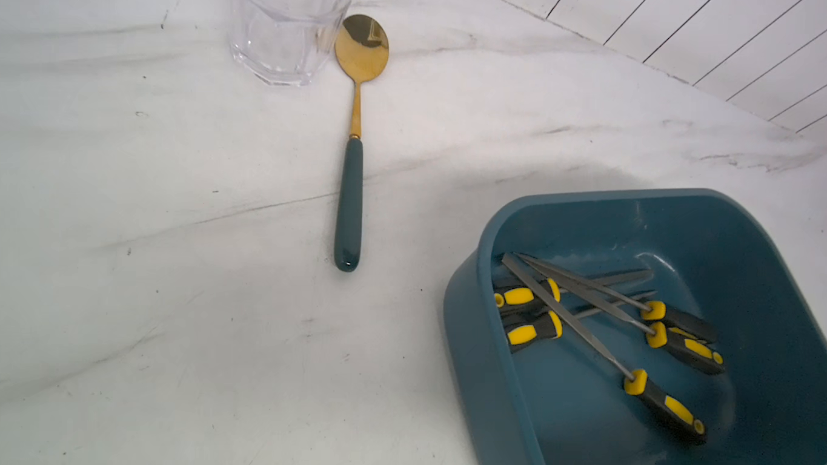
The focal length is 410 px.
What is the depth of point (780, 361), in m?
0.27
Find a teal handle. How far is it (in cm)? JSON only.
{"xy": [347, 235], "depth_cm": 23.2}
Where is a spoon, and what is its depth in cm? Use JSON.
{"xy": [359, 45], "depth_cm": 27.9}
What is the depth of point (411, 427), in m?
0.22
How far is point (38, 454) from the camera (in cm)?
16.2
